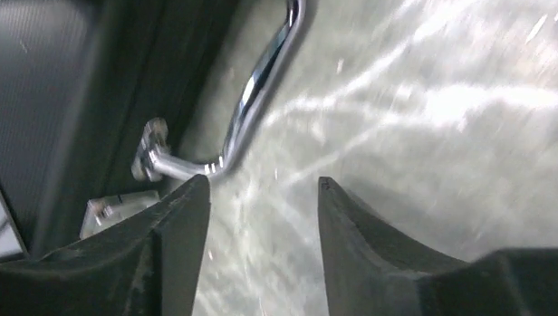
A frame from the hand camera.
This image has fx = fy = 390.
Question: Give the depth of the point at x=555, y=197 relative to the camera.
Answer: 4.6 inches

Question: depth from camera for the point at x=96, y=249
Answer: 3.1 inches

Question: From the camera's viewpoint, is the point at x=206, y=91 closer in than the point at x=526, y=173?
Answer: no

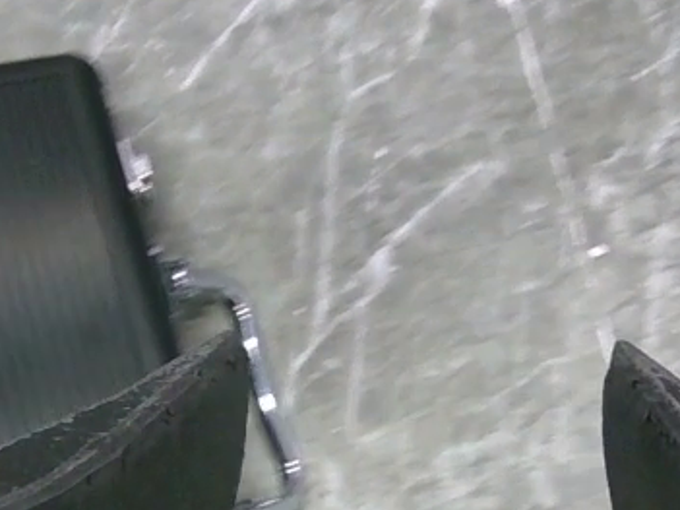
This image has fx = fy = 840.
Question: Give the depth of the point at x=309, y=454 relative to the camera.
Answer: 15.0 inches

Question: depth from camera for the point at x=636, y=6
Answer: 19.8 inches

Question: From the camera's viewpoint, is the point at x=605, y=148 closer in than the point at x=76, y=301?
Answer: no

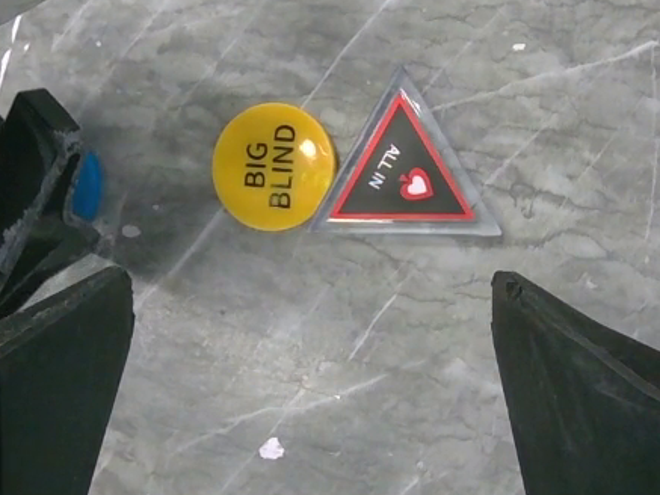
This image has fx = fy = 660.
Question: Give the depth of the point at x=391, y=393 relative to the camera.
Answer: 10.0 inches

Question: depth from camera for the point at x=121, y=175
Answer: 10.9 inches

Question: From the camera's viewpoint, is the point at x=331, y=199 closer in than the point at x=529, y=468?
Answer: no

